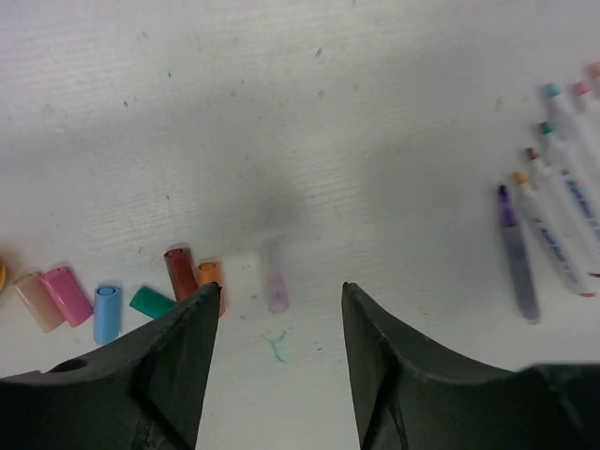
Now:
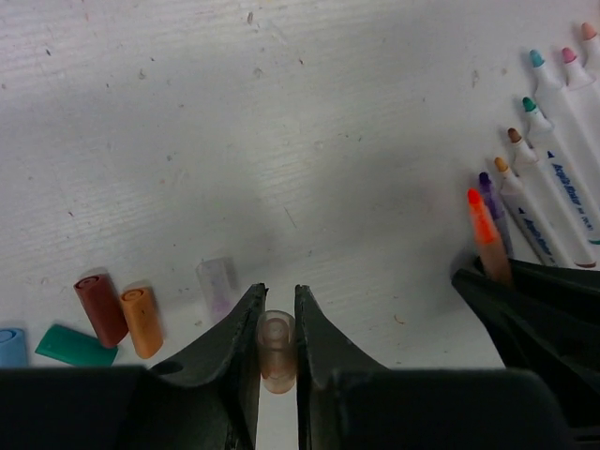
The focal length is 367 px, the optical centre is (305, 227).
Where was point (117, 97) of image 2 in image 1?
[214, 109]
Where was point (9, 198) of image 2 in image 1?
[126, 182]
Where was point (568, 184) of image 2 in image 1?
[581, 199]
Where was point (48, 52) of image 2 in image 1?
[169, 75]
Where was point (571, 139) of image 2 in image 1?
[583, 159]
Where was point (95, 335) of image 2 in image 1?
[174, 298]
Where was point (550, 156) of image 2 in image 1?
[565, 173]
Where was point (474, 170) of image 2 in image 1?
[495, 182]
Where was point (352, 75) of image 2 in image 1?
[396, 99]
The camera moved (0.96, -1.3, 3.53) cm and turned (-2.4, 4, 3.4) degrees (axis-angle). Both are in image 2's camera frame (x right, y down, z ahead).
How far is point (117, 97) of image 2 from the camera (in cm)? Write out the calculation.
Same point in image 1: (214, 109)
Lens distortion: small
With the camera's turn undone = (214, 109) rotated by (2.4, -4, -3.4) degrees = (177, 96)
Shift in x = 177 − 117 = 60 px
Pixels from centre = 177 − 305 = -128 px
Depth = (focal length × move right − pixels from centre × move ahead) ÷ shift = (367 × 0.96 − (-128) × 3.53) ÷ 60 = (352.32 − (-451.84)) ÷ 60 = 804.16 ÷ 60 = 13.4 cm
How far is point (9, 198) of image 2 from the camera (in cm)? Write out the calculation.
Same point in image 1: (126, 182)
Lens distortion: small
With the camera's turn undone = (126, 182) rotated by (2.4, -4, -3.4) degrees = (89, 176)
Shift in x = 89 − 9 = 80 px
Pixels from centre = 89 − 305 = -216 px
Depth = (focal length × move right − pixels from centre × move ahead) ÷ shift = (367 × 0.96 − (-216) × 3.53) ÷ 80 = (352.32 − (-762.48)) ÷ 80 = 1114.8 ÷ 80 = 13.9 cm
